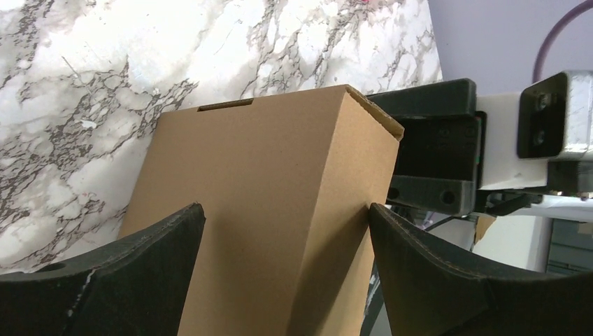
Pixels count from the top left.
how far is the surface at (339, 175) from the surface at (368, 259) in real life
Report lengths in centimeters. 5 centimeters
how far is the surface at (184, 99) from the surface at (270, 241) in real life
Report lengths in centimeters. 19 centimeters
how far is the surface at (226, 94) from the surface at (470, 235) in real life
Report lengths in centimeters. 97 centimeters
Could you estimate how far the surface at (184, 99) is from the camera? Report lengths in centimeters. 26 centimeters
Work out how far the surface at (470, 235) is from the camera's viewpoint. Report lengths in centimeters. 97 centimeters
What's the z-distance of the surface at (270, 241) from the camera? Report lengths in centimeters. 12 centimeters
